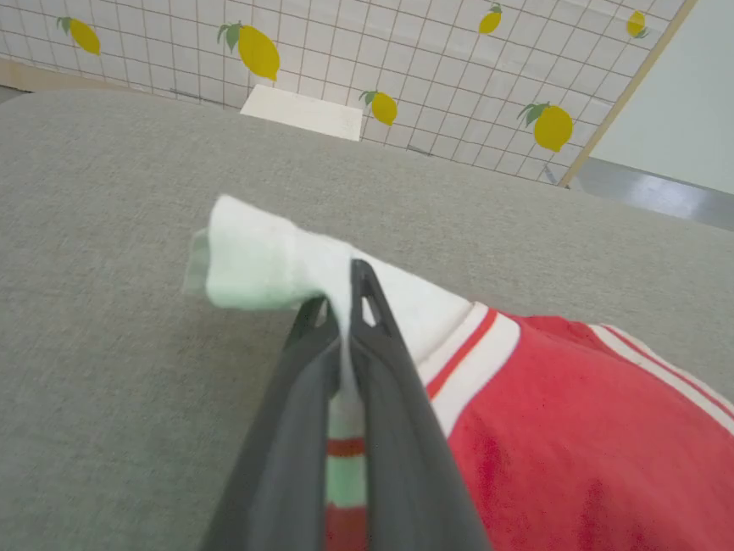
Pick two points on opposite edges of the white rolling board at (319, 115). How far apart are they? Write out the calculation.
Physical size: about 22.0 cm
Opposite edges: (247, 98), (360, 125)
Apparent size = sqrt((360 - 247)^2 + (125 - 98)^2) = 116 px
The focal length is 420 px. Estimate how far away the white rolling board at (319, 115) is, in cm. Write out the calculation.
Distance = focal length * physical size / apparent size = 420 * 22.0 / 116 = 79.7 cm
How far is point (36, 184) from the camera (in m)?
0.246
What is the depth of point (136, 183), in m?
0.259
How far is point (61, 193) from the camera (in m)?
0.243
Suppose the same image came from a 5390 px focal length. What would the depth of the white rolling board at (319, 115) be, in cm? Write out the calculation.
Distance = focal length * physical size / apparent size = 5390 * 22.0 / 116 = 1022.2 cm
